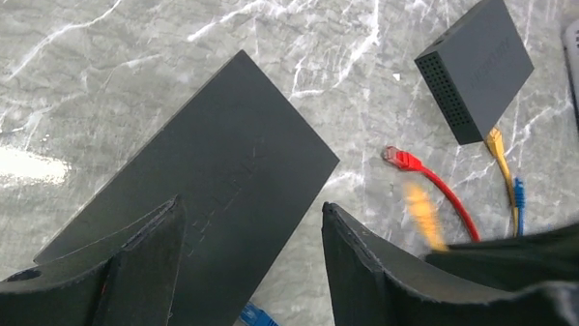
What's the fingertip-to-target distance if the target is the yellow plug at x=420, y=207? Measure in m. Answer in a sentence.
The Euclidean distance from the gripper fingertips to the yellow plug at x=420, y=207 is 0.235 m.
The red plug at x=401, y=159: nearer than 0.08 m to the end effector's fingertips? True or false?
false
